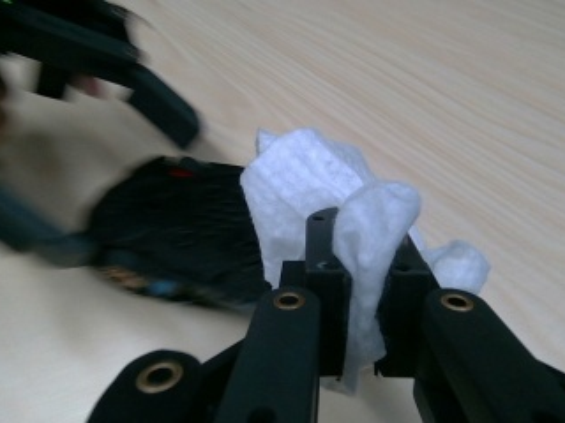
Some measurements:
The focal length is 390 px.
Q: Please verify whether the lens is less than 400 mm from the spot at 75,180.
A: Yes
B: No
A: A: Yes
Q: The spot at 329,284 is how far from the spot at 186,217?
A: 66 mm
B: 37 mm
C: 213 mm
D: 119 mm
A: D: 119 mm
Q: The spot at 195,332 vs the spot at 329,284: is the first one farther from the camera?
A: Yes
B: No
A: A: Yes
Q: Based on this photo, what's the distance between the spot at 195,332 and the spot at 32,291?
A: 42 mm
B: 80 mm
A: B: 80 mm
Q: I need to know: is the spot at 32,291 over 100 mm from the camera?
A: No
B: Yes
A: B: Yes
